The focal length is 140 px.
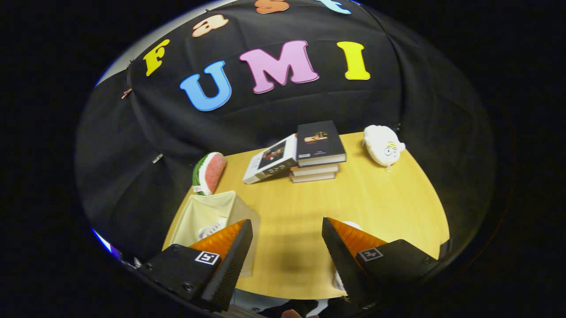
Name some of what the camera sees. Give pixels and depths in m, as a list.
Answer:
- white plush toy (384,145): 0.440 m
- pale storage box (208,207): 0.420 m
- wooden table (380,207): 0.359 m
- white shoe (211,229): 0.391 m
- watermelon-slice toy (210,173): 0.627 m

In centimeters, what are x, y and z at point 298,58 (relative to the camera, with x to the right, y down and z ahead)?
(5.9, -61.6, 54.3)

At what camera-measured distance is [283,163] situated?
507 millimetres

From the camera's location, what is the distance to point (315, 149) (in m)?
0.492

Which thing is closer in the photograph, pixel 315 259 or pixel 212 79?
pixel 315 259

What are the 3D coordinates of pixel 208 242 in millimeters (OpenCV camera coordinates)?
(-63, 72, 88)

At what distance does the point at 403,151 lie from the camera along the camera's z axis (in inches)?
19.18

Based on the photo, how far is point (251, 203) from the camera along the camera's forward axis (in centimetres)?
53.3

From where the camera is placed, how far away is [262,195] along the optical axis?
54.8 cm

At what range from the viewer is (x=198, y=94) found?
644 millimetres

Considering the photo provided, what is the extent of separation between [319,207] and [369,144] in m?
0.324

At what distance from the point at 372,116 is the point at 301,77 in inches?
20.62

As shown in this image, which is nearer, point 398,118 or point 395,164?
point 395,164

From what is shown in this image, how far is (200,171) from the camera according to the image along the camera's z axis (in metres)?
0.603

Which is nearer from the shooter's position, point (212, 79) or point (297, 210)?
point (297, 210)

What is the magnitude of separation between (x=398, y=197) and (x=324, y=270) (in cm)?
33.6

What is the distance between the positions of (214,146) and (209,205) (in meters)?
0.599

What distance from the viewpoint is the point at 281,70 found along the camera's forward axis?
59.2cm
